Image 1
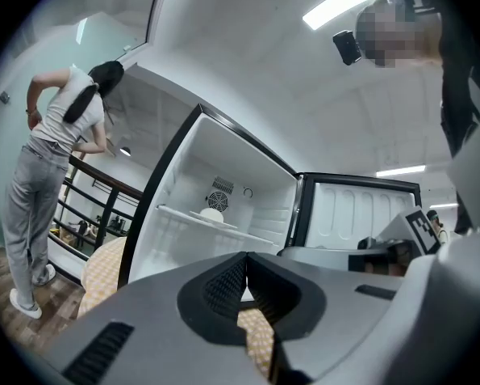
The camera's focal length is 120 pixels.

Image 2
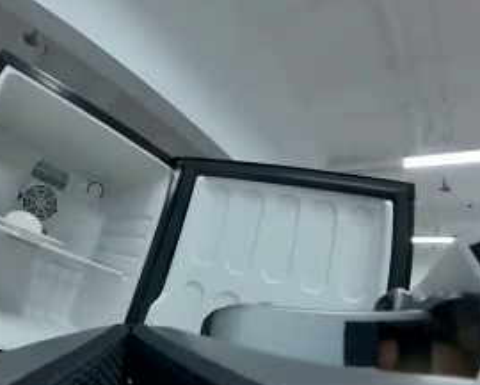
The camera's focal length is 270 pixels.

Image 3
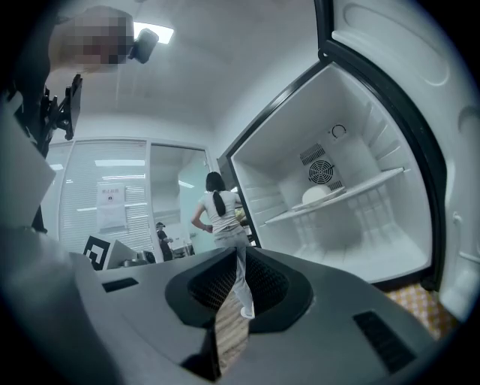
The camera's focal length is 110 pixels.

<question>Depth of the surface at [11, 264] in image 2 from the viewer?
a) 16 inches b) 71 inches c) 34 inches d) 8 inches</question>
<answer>a) 16 inches</answer>
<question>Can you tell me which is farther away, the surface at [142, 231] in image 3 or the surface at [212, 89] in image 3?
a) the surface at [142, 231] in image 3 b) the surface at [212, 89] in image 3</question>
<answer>b) the surface at [212, 89] in image 3</answer>
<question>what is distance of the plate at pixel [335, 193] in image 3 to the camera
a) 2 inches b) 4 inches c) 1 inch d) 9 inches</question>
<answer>d) 9 inches</answer>
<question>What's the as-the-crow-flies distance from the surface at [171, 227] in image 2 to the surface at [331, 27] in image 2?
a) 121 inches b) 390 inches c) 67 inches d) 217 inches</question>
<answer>a) 121 inches</answer>
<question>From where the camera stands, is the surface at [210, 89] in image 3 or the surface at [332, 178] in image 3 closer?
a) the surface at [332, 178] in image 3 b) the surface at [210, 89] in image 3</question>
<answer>a) the surface at [332, 178] in image 3</answer>
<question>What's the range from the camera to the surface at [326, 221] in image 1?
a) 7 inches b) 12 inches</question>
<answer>b) 12 inches</answer>
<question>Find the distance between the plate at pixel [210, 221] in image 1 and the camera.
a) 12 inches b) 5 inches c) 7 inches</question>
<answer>a) 12 inches</answer>
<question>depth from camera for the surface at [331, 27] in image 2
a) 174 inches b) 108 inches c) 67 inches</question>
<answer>b) 108 inches</answer>
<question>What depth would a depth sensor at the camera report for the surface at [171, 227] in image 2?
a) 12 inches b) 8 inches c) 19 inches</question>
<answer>c) 19 inches</answer>
